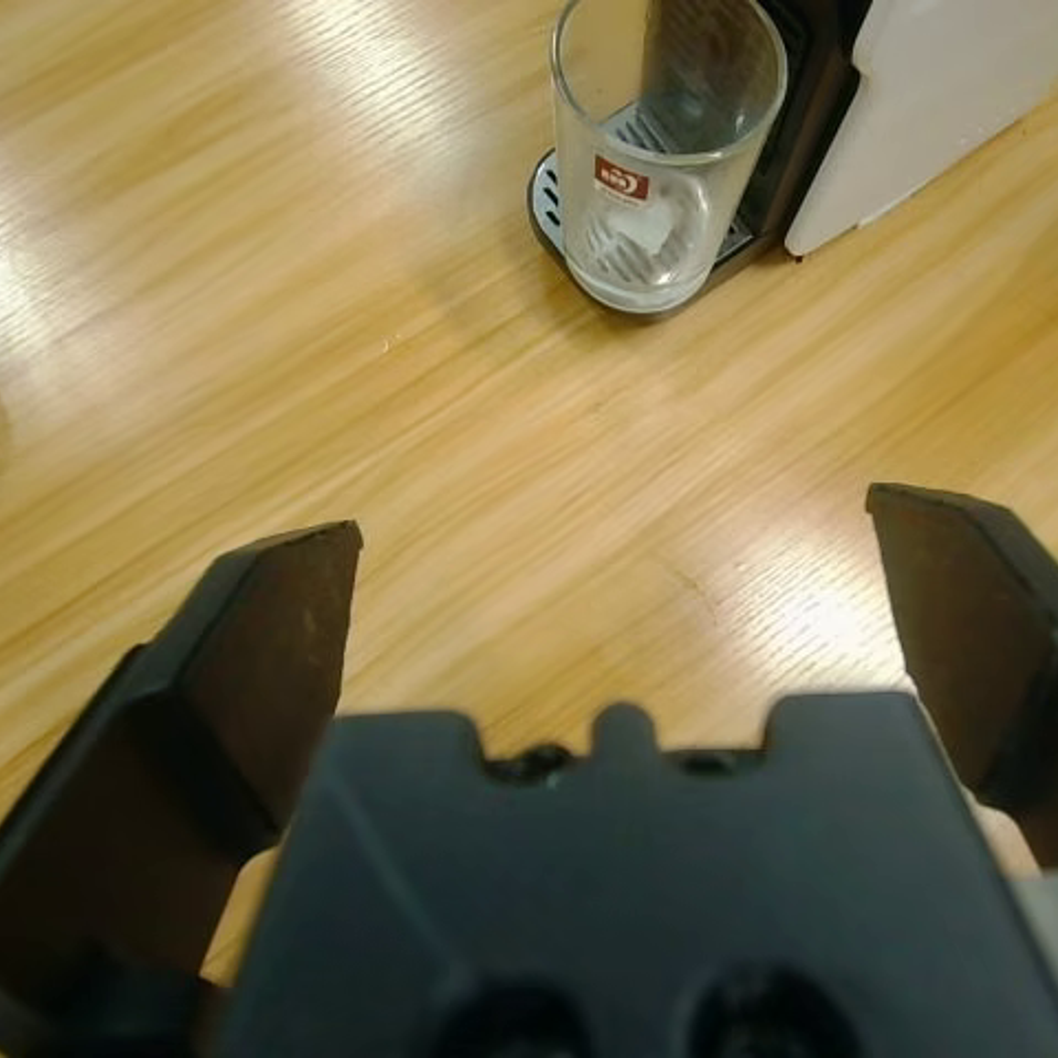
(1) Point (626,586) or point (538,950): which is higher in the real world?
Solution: Point (538,950)
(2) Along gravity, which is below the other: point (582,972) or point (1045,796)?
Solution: Point (1045,796)
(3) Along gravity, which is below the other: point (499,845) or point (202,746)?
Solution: Point (202,746)
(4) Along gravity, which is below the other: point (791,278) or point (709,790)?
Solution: Point (791,278)
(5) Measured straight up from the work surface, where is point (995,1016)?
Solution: Roughly 9 in
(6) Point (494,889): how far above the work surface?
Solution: Roughly 9 in
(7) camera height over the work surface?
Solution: Roughly 11 in
